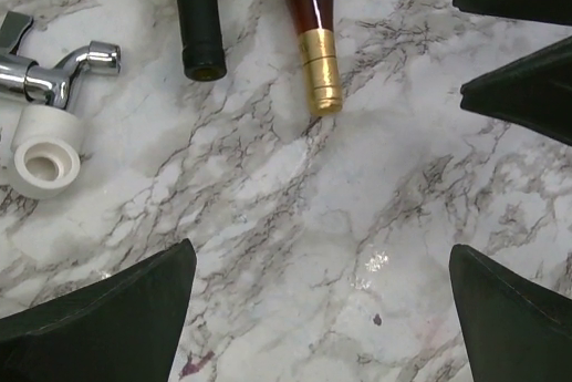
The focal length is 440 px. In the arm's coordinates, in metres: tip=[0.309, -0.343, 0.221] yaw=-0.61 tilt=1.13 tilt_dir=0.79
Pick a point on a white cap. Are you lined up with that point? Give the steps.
White cap: at (48, 138)
Where the gripper would land if it went straight down: (244, 280)
Offset right in the image ≈ -0.129 m
Offset up in the image ≈ 0.080 m
Image right, in the arm's axes = (cos(yaw), sin(yaw)) = (cos(-0.61), sin(-0.61)) = (0.820, -0.573)
Image up, in the arm's axes = (-sin(yaw), cos(yaw)) = (0.573, 0.820)
Move = offset right * image right + offset up * image up = -0.129 * (0.820, -0.573) + 0.080 * (0.573, 0.820) = (-0.060, 0.140) m
Target = tip + move = (0.309, -0.343) + (-0.060, 0.140) = (0.249, -0.203) m
Distance to move = sqrt((-0.060)^2 + 0.140^2) = 0.152 m
Lined up (within 0.02 m)? 0.152 >= 0.02, so no
